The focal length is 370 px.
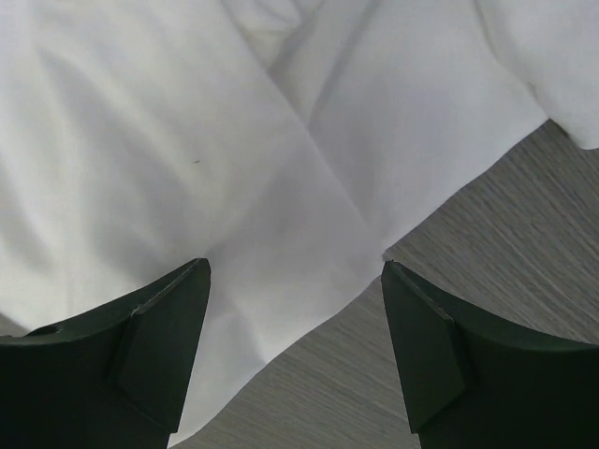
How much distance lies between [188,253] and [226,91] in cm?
6.4

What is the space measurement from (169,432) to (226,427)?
12.5 centimetres

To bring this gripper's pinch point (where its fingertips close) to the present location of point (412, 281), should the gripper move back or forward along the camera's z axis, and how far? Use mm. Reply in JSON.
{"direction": "back", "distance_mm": 33}

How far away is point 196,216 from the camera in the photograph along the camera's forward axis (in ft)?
0.471

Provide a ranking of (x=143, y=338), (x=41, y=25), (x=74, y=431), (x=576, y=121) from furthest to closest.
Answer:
(x=576, y=121)
(x=41, y=25)
(x=143, y=338)
(x=74, y=431)

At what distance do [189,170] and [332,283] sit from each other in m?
0.079

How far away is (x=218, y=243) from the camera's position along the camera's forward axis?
0.150m

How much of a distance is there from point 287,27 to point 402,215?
0.090 meters

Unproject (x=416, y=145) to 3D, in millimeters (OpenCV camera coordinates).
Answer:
(48, -33, 152)

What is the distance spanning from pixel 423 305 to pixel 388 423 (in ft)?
0.542

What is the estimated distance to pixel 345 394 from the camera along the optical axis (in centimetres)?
21.4

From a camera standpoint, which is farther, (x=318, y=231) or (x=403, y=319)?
(x=318, y=231)

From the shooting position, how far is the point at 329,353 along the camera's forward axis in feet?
0.658

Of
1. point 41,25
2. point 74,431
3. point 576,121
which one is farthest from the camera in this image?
point 576,121

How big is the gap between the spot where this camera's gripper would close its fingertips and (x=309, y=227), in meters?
0.019

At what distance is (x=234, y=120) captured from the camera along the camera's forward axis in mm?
132

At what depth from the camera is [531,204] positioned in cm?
17.5

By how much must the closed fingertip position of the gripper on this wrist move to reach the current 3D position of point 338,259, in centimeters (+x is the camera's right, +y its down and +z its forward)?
(1.9, -0.2, 1.2)

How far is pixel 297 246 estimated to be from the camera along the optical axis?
158 millimetres

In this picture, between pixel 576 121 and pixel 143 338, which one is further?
pixel 576 121

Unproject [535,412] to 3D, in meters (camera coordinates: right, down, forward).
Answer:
(0.037, 0.030, 0.057)

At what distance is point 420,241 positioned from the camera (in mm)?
178

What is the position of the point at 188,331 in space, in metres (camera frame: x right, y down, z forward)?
(-0.038, 0.036, 0.123)

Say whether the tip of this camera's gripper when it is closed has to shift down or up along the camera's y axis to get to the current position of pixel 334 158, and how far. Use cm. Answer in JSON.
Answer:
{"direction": "up", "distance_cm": 4.5}

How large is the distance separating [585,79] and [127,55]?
0.161 meters

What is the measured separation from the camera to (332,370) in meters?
0.206
